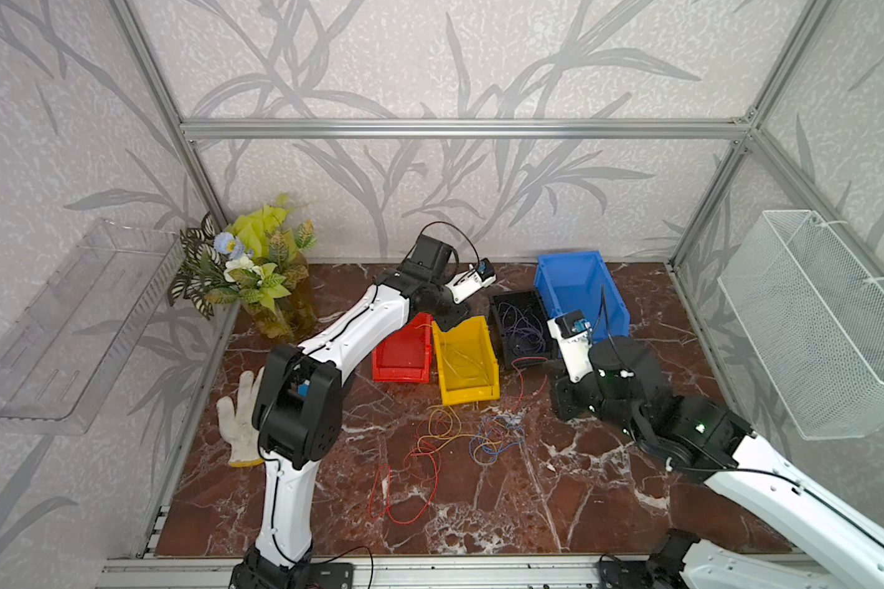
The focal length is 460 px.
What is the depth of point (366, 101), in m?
0.94
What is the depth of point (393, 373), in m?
0.95
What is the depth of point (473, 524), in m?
0.82
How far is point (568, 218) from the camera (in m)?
1.19
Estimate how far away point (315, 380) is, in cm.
52.2
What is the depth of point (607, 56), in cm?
87.9
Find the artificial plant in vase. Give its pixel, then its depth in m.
(256, 262), 0.902 m
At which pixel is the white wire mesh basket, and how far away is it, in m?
(838, 366), 0.632 m
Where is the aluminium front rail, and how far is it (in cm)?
(155, 588), 76.8 cm
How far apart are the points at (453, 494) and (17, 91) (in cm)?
90.8
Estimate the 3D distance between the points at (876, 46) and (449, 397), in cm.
91.6
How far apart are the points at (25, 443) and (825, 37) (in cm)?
142.5
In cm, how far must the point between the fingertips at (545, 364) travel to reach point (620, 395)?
20.6
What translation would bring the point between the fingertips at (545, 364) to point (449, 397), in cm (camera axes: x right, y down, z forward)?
-14.8, 9.6, 21.0
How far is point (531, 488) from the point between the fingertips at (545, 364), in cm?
28.1
